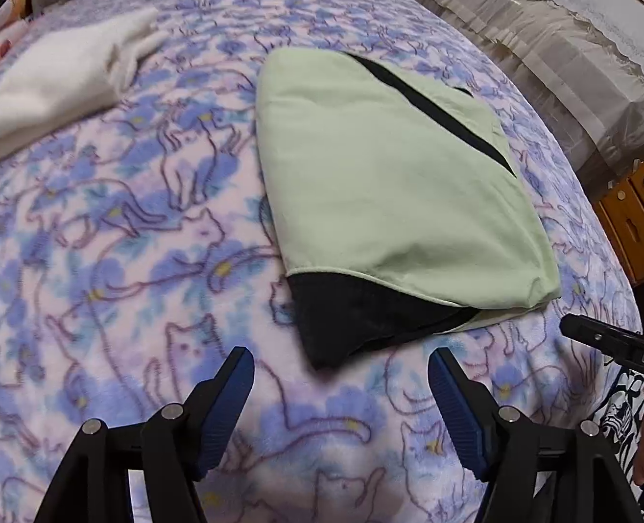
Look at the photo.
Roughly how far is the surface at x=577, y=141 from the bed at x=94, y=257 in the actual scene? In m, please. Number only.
1.223
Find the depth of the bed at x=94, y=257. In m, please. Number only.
0.190
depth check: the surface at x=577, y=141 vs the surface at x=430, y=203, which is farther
surface at x=577, y=141
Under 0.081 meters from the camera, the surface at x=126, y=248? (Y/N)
N
